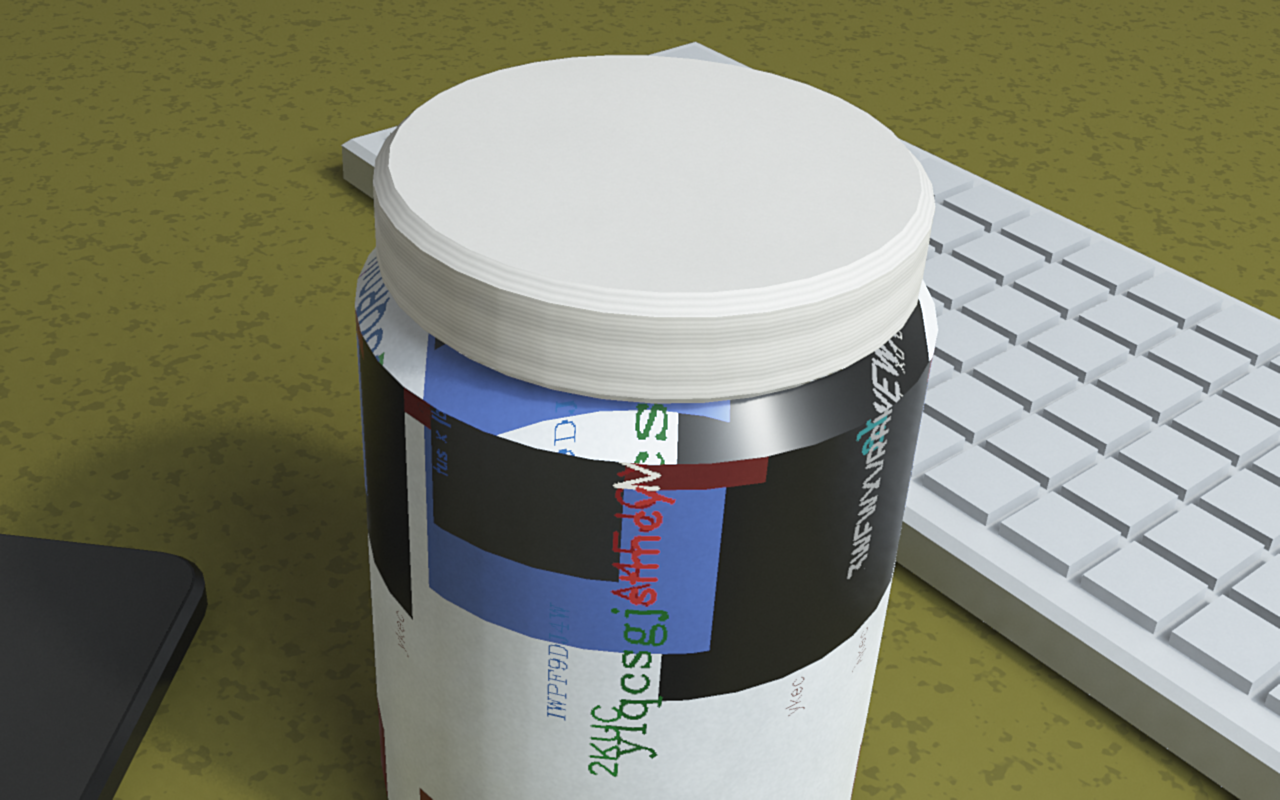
In this picture, how far from the camera is the jar at (637,430) in m? A rough figure will do.
Depth: 0.18 metres.
Which one is deeper in the image, the surface at (893,685) or the surface at (569,521)?
The more distant is the surface at (893,685).
How far does the surface at (1239,292) lie from the point of view of this shot in m? A rough figure will do.
Estimated at 0.41 metres.
Need the farther of the surface at (10,752) and the surface at (1056,59) from the camera.
The surface at (1056,59) is the farther one.
I need to know which is nearer the camera, the surface at (934,531) or the surface at (646,750).
I'd say the surface at (646,750).
